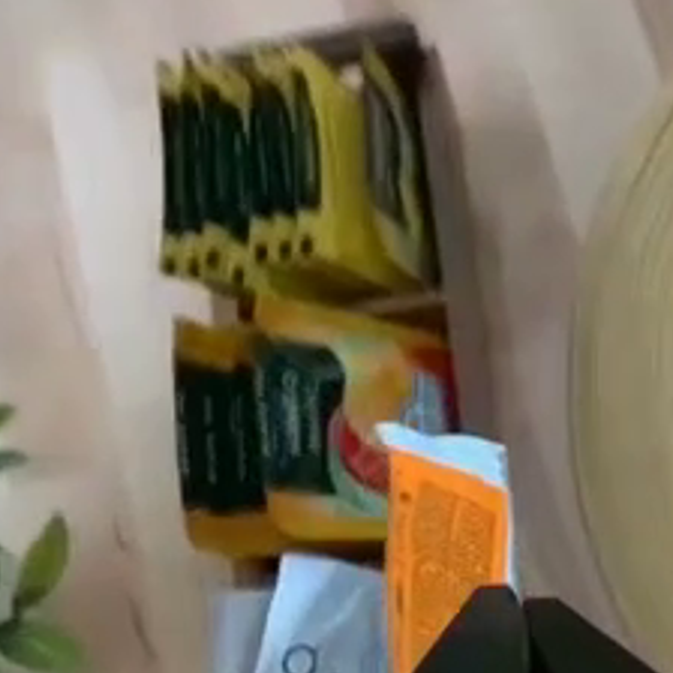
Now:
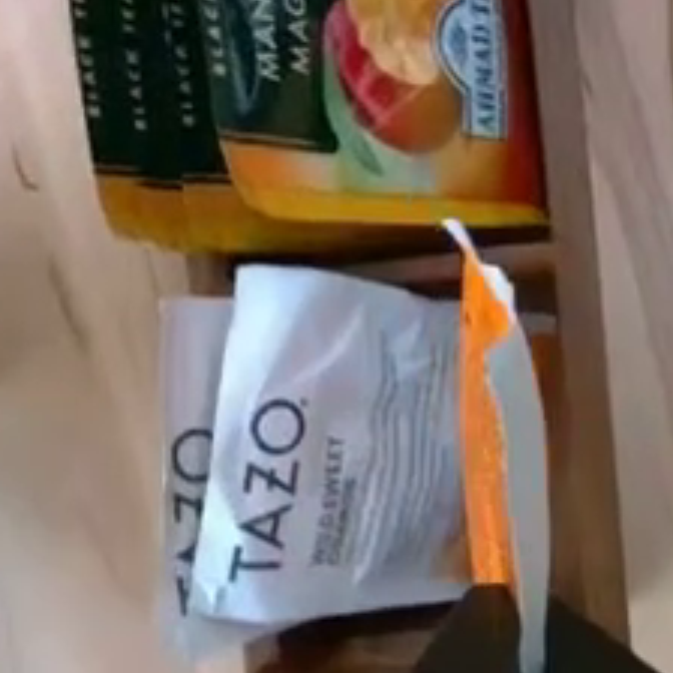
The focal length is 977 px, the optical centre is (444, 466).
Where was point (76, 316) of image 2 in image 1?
[148, 637]
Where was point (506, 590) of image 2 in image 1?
on the gripper
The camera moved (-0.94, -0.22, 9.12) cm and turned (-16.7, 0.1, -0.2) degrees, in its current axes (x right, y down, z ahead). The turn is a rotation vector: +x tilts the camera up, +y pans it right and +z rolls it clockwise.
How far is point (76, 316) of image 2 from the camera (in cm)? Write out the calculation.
In image 1: (148, 637)
Lens distortion: small
Without the rotation = (148, 637) rotated by (16.7, -0.1, 0.2) degrees = (148, 349)
Shift in x = 148 - 76 = 72 px
Pixels from centre = 148 - 444 = -296 px
Depth = (focal length × move right - pixels from centre × move ahead) / shift = (977 × (-0.94) - (-296) × 9.12) / 72 = (-918.38 - (-2699.52)) / 72 = 1781.14 / 72 = 24.7 cm
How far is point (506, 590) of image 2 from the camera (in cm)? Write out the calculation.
In image 1: it moves with the camera, so can't triangulate
Depth ≈ 10.5 cm
